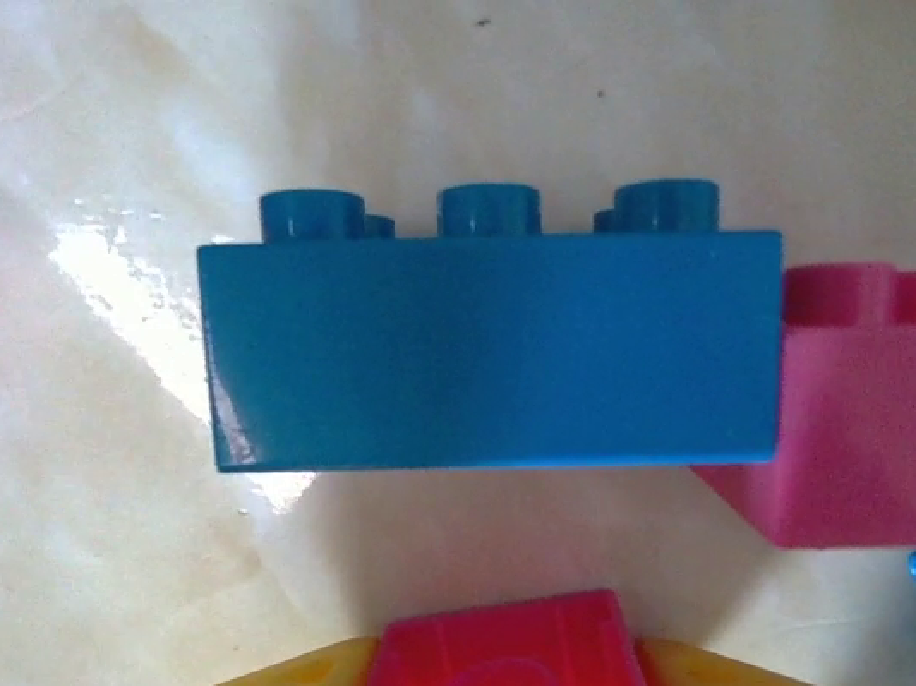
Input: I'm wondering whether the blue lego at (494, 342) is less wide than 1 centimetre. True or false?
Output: False
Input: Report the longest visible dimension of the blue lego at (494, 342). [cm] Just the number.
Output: 4.7
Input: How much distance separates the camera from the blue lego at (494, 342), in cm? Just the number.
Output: 5.5
